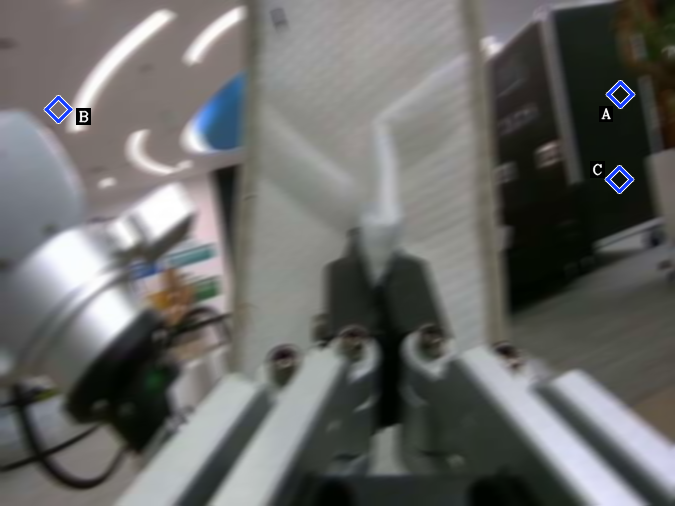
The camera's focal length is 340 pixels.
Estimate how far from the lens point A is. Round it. around 2.2 m
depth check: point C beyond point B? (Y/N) N
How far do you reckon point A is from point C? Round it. around 0.4 m
